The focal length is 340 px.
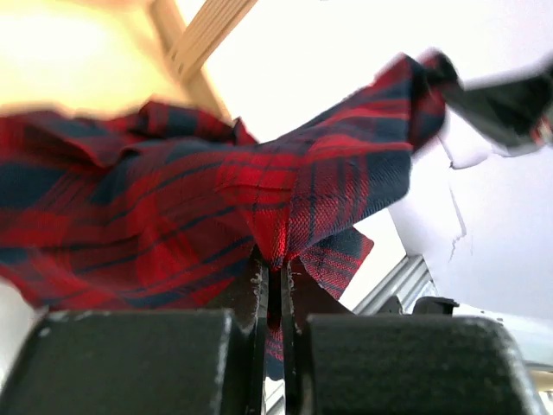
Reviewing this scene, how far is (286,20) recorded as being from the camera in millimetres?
668

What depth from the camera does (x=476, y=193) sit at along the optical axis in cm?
75.7

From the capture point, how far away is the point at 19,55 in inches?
14.03

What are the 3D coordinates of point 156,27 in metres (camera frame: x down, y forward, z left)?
(-0.272, 0.497, 0.182)

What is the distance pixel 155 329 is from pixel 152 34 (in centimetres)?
55.4

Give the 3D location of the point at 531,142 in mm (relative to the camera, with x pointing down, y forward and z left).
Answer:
(-64, 317, -239)

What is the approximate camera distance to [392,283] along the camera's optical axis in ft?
2.485

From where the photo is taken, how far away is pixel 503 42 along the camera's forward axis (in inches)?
25.89

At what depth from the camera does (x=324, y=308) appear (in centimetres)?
7.8

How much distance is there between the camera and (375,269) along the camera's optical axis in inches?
28.53

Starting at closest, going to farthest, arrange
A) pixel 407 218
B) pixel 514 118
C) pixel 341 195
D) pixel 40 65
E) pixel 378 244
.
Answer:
pixel 341 195, pixel 514 118, pixel 40 65, pixel 378 244, pixel 407 218

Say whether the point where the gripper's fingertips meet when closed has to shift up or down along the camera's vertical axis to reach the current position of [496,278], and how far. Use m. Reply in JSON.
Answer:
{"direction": "down", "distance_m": 0.142}

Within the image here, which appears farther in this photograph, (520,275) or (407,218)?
(407,218)

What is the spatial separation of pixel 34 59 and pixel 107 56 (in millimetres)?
84

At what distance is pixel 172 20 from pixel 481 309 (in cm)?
89.5

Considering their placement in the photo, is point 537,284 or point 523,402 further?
point 537,284

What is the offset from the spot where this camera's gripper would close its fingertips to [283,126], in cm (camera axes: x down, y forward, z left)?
(-17.7, 49.3, -1.0)

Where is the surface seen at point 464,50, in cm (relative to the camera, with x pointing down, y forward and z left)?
(-33.5, 70.1, -38.8)

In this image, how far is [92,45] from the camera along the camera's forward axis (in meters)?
0.418

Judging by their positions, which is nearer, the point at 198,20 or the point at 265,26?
the point at 198,20

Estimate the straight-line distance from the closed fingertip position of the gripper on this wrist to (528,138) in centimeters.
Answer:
30.4

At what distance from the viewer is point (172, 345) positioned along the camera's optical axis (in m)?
0.032

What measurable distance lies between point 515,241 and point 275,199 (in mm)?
805

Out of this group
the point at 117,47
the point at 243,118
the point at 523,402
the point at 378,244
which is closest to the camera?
the point at 523,402

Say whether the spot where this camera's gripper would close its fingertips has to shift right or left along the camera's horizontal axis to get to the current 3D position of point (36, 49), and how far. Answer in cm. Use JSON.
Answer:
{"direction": "left", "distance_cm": 26.7}

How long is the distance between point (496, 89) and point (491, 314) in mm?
661

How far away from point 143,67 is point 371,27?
0.593m
